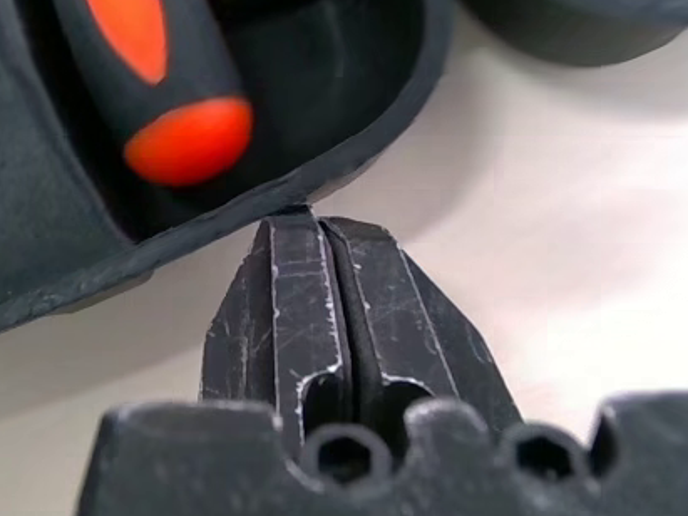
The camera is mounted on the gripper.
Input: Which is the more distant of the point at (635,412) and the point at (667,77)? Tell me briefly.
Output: The point at (667,77) sits farther back.
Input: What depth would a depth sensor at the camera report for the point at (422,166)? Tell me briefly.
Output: 13.6 cm.
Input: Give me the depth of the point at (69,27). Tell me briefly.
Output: Roughly 10.8 cm from the viewpoint.
